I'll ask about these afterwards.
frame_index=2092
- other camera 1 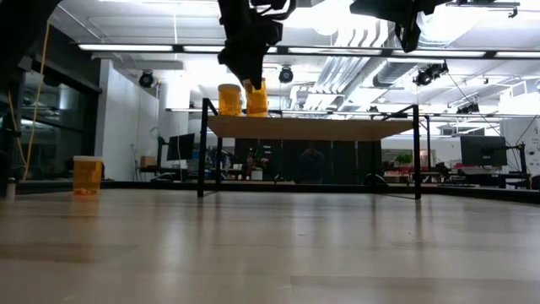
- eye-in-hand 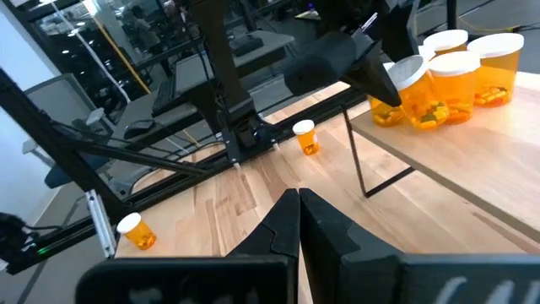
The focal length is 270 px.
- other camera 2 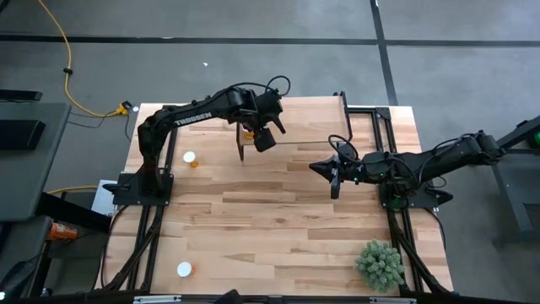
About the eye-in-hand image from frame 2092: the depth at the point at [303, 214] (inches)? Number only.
3.4
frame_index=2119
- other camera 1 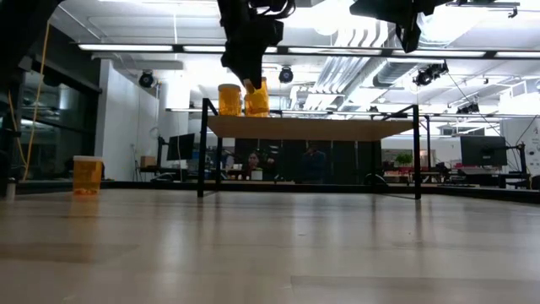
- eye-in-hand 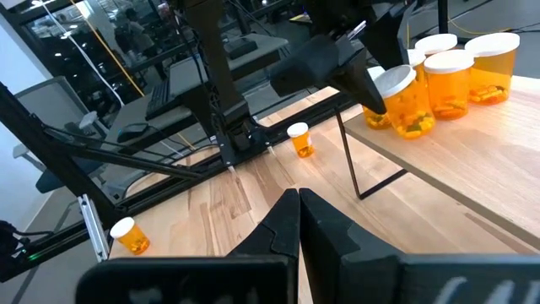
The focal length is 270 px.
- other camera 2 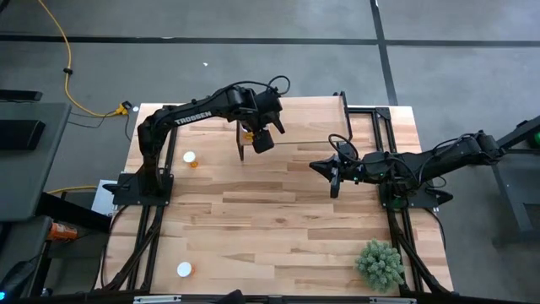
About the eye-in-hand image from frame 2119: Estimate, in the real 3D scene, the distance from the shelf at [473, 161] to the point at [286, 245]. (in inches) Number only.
10.2
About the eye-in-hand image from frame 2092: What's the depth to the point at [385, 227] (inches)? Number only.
15.6
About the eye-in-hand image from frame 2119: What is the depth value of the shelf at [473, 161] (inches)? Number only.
9.8
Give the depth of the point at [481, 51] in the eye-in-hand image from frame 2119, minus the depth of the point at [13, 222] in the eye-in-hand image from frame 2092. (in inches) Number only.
-13.7
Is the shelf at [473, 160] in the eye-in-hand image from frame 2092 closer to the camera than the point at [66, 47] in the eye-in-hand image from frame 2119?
yep
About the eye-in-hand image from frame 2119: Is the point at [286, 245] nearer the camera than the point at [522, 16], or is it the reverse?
point at [286, 245]
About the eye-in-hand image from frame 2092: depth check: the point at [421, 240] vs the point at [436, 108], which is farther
point at [421, 240]
